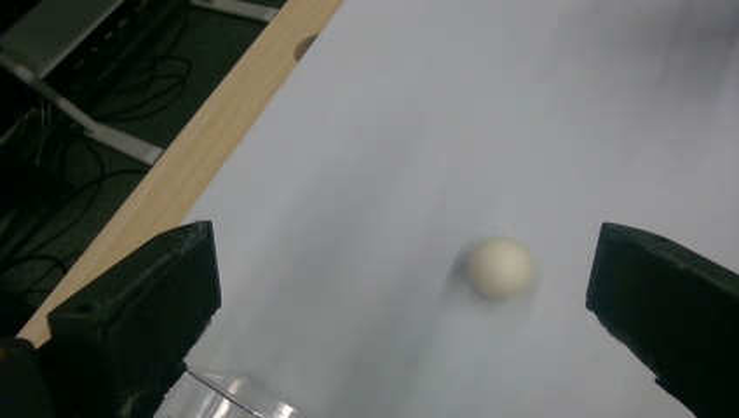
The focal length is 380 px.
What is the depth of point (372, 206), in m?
0.31
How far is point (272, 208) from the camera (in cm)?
33.0
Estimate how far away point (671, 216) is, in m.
0.26
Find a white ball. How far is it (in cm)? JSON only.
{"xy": [499, 263], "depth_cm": 23.2}
